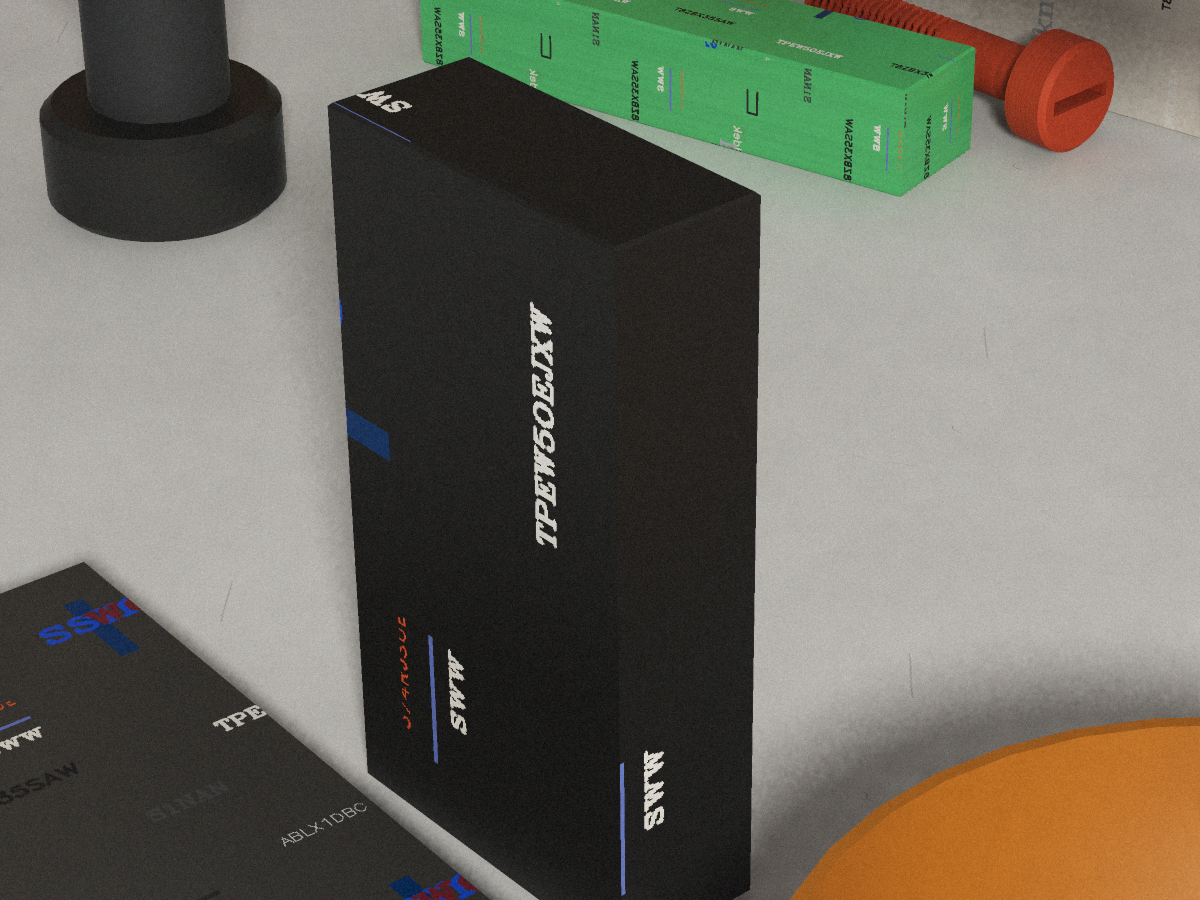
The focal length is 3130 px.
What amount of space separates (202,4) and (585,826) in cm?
38.7

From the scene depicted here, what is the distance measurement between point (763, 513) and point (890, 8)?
0.958 feet

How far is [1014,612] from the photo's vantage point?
0.792 metres

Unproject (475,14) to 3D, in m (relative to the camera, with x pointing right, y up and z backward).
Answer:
(-0.043, 0.150, -1.078)

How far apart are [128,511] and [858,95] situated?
0.952 feet

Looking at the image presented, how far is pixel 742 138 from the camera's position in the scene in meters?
1.031

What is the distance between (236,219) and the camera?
0.984 m

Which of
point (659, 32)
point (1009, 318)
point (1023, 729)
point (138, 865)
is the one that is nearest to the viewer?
point (138, 865)

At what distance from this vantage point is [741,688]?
665 millimetres

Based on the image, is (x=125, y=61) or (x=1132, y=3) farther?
(x=1132, y=3)

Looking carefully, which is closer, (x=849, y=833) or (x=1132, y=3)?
(x=849, y=833)

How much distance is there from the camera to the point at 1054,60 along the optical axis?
1010mm

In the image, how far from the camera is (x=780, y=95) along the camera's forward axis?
3.326ft

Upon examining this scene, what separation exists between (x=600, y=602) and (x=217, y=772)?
123 mm

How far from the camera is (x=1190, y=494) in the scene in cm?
84.1

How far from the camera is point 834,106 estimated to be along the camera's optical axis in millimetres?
1003

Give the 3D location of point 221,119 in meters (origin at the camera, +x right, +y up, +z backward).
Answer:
(-0.118, 0.103, -0.977)
